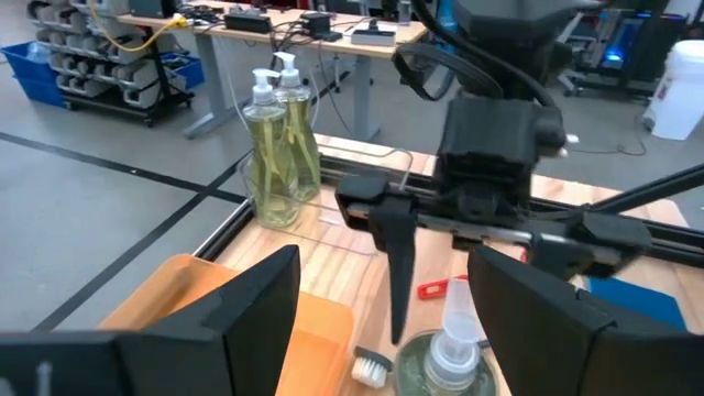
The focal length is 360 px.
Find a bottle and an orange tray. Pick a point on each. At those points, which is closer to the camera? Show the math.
Bottle: at (294, 95), depth ≈ 54.5 cm
Orange tray: at (187, 276), depth ≈ 46.9 cm
Compare the depths: 46.9 < 54.5
Closer: orange tray
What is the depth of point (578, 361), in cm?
6.2
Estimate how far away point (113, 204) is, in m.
1.966
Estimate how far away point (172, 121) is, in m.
2.764
